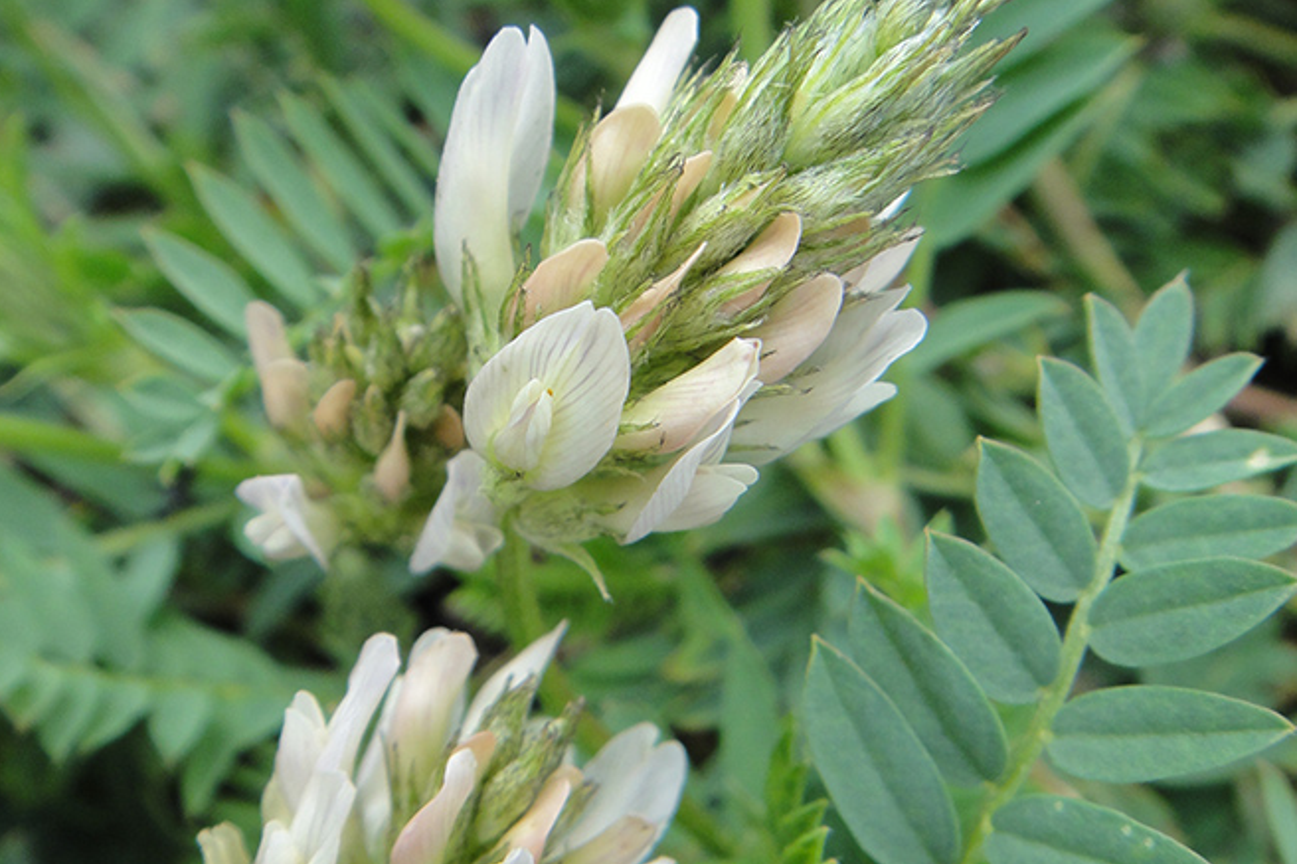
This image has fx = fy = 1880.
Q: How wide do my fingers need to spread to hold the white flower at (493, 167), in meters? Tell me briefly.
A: About 0.005m.
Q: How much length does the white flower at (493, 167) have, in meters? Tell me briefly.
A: close to 0.015m
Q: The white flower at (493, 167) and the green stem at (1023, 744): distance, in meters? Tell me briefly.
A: Around 0.042m, point to point.
